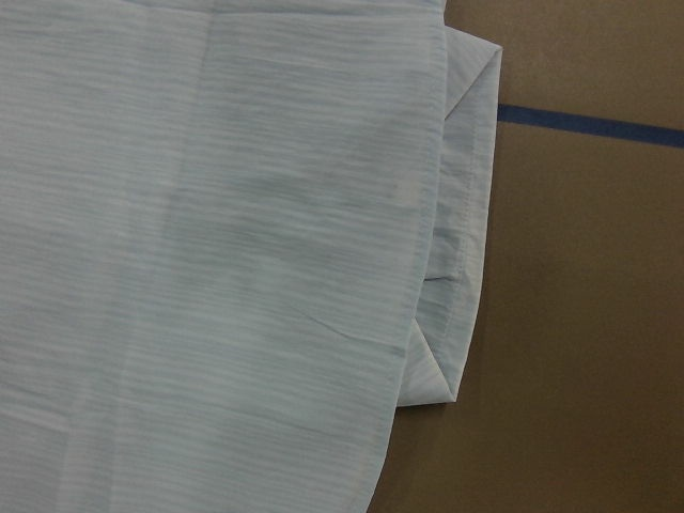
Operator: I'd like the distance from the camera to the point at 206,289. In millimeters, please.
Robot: around 286 millimetres
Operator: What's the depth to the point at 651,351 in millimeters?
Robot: around 268 millimetres
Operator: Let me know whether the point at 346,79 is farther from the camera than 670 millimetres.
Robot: no
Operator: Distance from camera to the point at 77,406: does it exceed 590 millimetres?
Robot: no
